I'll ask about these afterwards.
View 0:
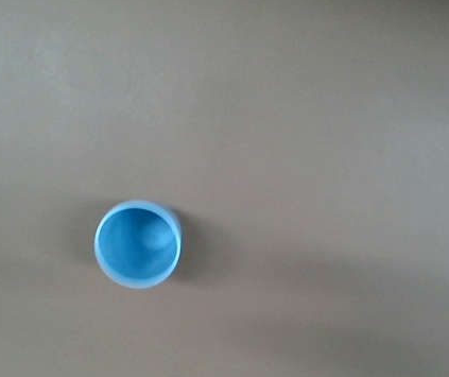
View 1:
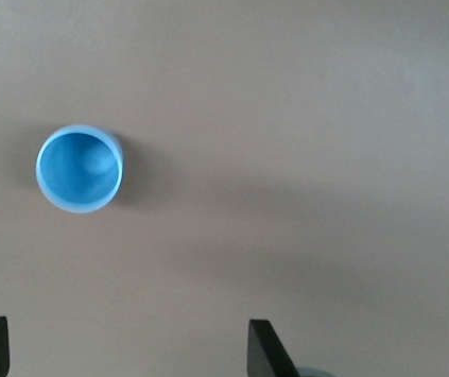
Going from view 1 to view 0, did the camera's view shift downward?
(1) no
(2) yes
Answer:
(1)
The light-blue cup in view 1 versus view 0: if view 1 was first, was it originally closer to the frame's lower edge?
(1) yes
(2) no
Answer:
(2)
